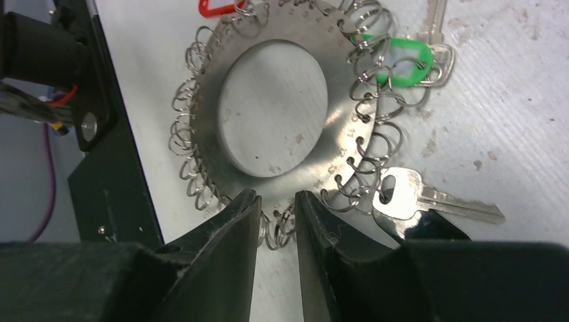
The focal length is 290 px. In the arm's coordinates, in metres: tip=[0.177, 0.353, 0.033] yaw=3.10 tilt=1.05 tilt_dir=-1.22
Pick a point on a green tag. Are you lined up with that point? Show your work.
Green tag: at (409, 74)
Going straight down, the gripper lands at: (302, 193)
Offset right in the picture ≈ 0.061 m
Offset up in the picture ≈ 0.060 m
Picture right, in the arm's axes = (cos(yaw), sin(yaw)) = (cos(3.10), sin(3.10)) = (-0.999, 0.042)
Picture up, in the arm's axes = (-sin(yaw), cos(yaw)) = (-0.042, -0.999)
Move = offset right × picture right + offset up × picture up = 0.061 × (-0.999, 0.042) + 0.060 × (-0.042, -0.999) = (-0.063, -0.057) m
Target = tip + move = (0.177, 0.353) + (-0.063, -0.057) = (0.114, 0.296) m
Distance to move = √((-0.063)² + (-0.057)²) = 0.085 m
Lined up (within 0.02 m)? 0.085 ≥ 0.02, so no
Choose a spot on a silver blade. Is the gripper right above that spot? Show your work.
Silver blade: at (437, 200)
Going straight down, the gripper lands at: (302, 193)
Offset right in the picture ≈ 0.070 m
Offset up in the picture ≈ -0.002 m
Picture right, in the arm's axes = (cos(yaw), sin(yaw)) = (cos(3.10), sin(3.10)) = (-0.999, 0.042)
Picture up, in the arm's axes = (-sin(yaw), cos(yaw)) = (-0.042, -0.999)
Move = offset right × picture right + offset up × picture up = 0.070 × (-0.999, 0.042) + (-0.002) × (-0.042, -0.999) = (-0.070, 0.005) m
Target = tip + move = (0.177, 0.353) + (-0.070, 0.005) = (0.107, 0.358) m
Distance to move = √((-0.070)² + 0.005²) = 0.070 m
Lined up (within 0.02 m)? 0.070 ≥ 0.02, so no
